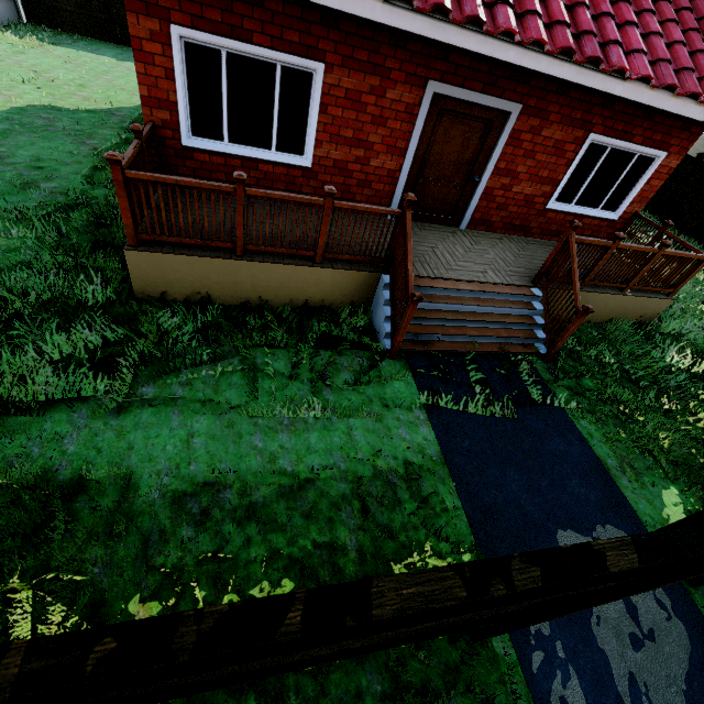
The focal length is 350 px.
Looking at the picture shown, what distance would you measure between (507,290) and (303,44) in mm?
4769

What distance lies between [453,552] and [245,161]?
20.5 feet

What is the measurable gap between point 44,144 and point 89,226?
366 cm

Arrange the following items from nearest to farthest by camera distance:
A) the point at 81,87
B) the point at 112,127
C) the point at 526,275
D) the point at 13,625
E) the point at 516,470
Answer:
1. the point at 13,625
2. the point at 516,470
3. the point at 526,275
4. the point at 112,127
5. the point at 81,87

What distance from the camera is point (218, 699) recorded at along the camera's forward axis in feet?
8.11

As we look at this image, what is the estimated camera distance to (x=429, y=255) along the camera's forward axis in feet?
20.3

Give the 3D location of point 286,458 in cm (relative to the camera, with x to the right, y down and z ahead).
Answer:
(-70, 114, 378)

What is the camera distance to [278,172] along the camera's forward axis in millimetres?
6000

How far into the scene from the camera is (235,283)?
16.8ft

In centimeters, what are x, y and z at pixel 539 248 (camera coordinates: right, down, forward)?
(407, -226, 764)

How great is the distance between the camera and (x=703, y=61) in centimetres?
598

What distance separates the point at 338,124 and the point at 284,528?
5823 millimetres

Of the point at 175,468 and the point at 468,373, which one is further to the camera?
the point at 468,373

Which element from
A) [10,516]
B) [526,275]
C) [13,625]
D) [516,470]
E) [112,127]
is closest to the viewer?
[13,625]

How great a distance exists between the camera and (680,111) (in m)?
5.89

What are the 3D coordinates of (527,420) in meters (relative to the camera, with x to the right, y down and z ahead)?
(2.47, 0.97, 4.95)

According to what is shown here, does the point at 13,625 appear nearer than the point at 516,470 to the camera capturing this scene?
Yes

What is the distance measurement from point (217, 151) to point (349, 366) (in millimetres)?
4066

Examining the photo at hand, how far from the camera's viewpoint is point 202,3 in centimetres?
443

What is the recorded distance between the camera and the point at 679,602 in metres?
3.68

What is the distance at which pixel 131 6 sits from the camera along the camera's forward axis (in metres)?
4.33

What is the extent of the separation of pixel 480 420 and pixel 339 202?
345cm

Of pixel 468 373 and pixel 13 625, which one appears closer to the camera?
pixel 13 625
